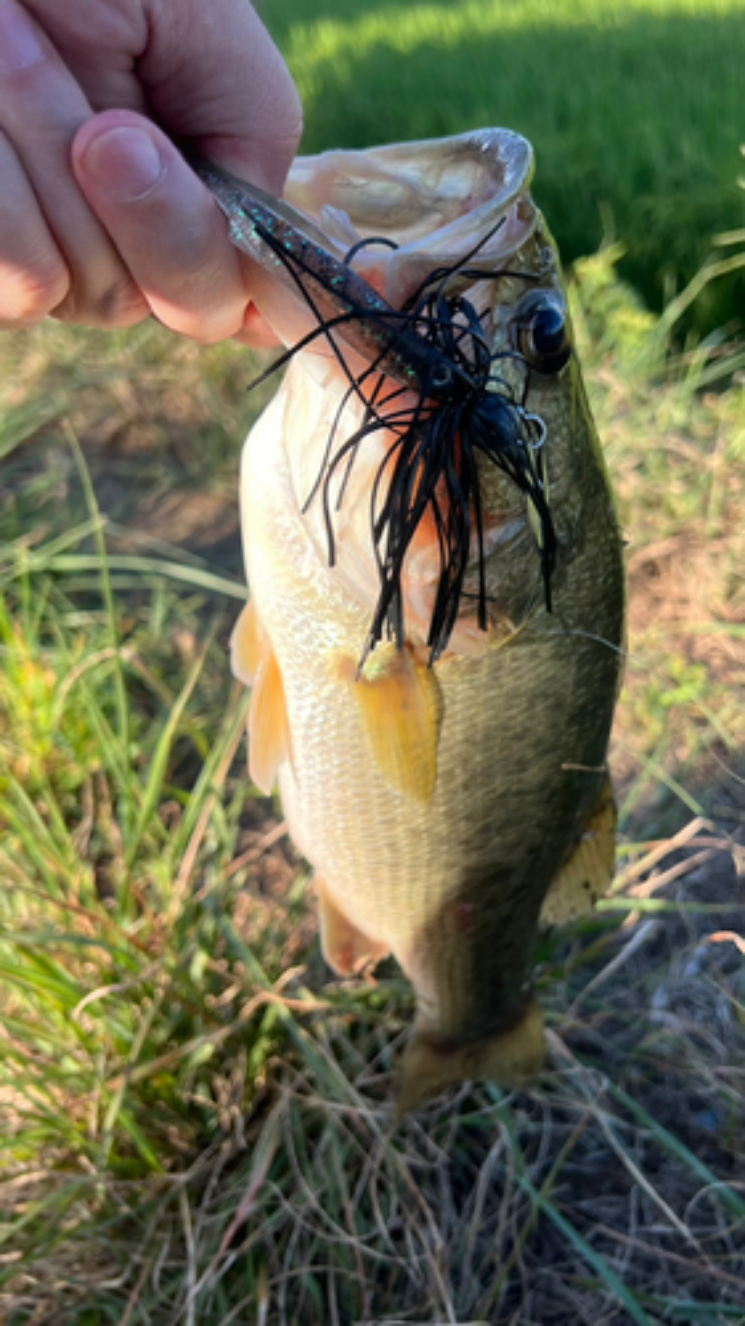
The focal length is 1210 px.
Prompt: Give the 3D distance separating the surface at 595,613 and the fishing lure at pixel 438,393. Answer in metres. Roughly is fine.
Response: It's about 0.10 metres.

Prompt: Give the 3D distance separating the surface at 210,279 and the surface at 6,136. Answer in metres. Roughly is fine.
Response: It's about 0.05 metres.

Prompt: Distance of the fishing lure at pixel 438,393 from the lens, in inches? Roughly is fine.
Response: Close to 9 inches.

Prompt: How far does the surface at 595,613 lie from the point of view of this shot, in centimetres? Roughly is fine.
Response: Approximately 31 centimetres.

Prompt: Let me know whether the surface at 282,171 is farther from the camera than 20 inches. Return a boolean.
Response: false

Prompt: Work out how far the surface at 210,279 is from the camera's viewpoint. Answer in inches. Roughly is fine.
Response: Somewhere near 10 inches.

